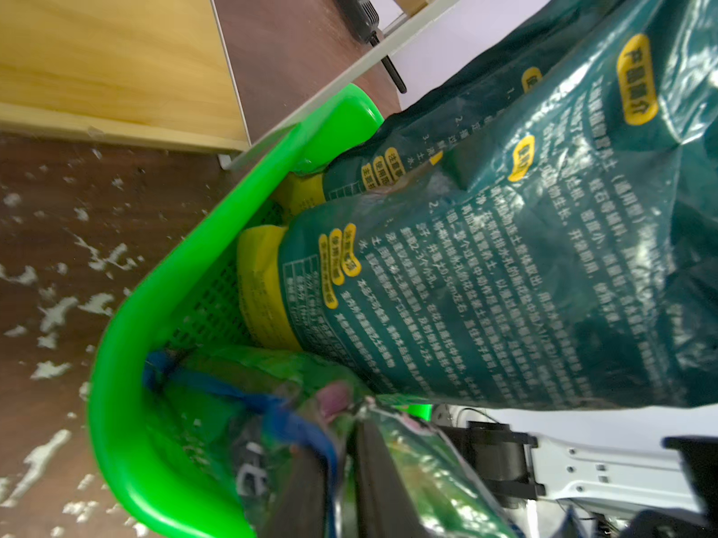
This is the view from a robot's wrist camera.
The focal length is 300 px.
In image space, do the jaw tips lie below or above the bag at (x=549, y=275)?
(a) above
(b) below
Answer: b
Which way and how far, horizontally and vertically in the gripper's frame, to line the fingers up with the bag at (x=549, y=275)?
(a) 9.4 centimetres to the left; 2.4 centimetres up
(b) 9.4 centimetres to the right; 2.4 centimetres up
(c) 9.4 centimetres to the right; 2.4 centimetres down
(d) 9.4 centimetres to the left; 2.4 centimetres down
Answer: b
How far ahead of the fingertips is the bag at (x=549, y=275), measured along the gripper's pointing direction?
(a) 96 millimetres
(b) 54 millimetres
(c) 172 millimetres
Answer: b
